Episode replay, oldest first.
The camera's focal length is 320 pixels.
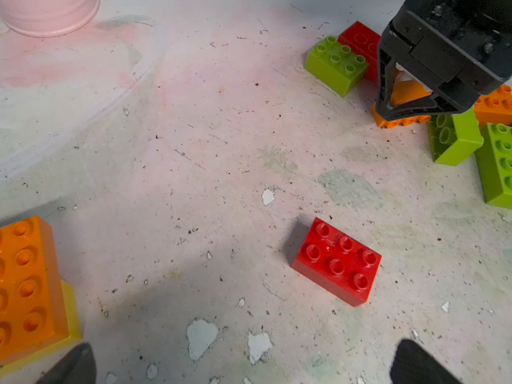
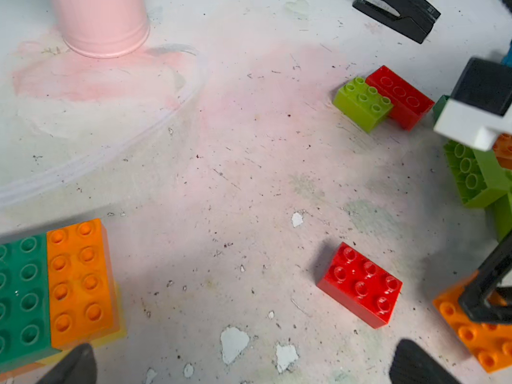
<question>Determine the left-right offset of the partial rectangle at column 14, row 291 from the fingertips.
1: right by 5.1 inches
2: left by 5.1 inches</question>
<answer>2: left by 5.1 inches</answer>
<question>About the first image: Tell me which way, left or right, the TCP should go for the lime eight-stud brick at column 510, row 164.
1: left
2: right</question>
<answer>2: right</answer>
